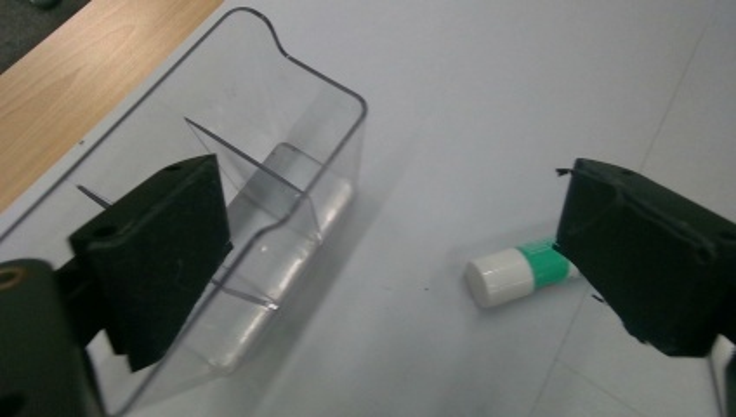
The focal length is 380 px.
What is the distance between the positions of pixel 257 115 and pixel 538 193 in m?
0.181

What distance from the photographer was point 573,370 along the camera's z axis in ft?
0.649

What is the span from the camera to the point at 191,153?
22.8 cm

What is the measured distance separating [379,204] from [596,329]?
13.8 centimetres

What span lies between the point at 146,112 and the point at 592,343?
0.967 feet

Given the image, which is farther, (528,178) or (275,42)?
(275,42)

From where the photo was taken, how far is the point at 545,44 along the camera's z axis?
26.6 centimetres

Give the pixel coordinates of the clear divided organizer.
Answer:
(261, 218)

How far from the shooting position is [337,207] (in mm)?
221

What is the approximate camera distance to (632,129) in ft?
0.808

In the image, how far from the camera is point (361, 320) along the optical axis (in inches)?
7.93

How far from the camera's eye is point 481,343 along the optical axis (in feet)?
0.658

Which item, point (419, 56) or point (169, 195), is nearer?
point (169, 195)

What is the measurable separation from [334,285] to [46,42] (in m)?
0.274

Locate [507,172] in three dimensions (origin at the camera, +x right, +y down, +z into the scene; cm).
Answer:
(8.6, -2.2, 23.3)

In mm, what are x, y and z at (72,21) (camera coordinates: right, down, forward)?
(-218, -138, 276)

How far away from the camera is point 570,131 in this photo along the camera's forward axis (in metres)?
0.244

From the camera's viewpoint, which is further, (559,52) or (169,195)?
(559,52)
